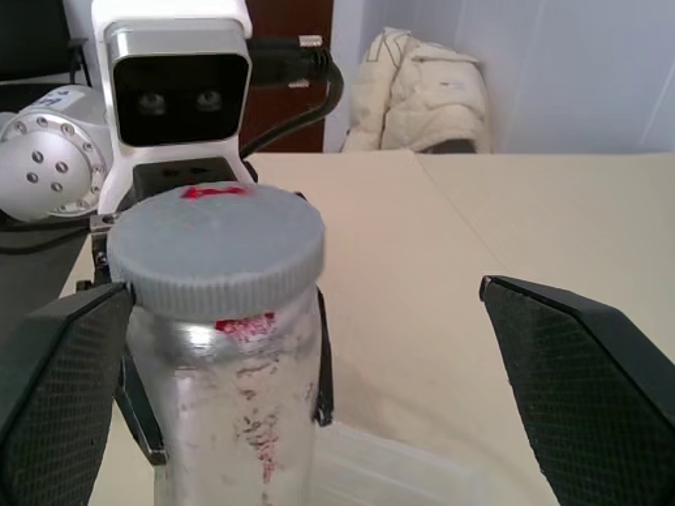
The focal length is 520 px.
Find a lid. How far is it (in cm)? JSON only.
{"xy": [219, 251], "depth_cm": 11.0}
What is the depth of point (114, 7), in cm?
14.4
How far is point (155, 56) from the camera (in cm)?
14.8
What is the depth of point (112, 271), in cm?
11.4
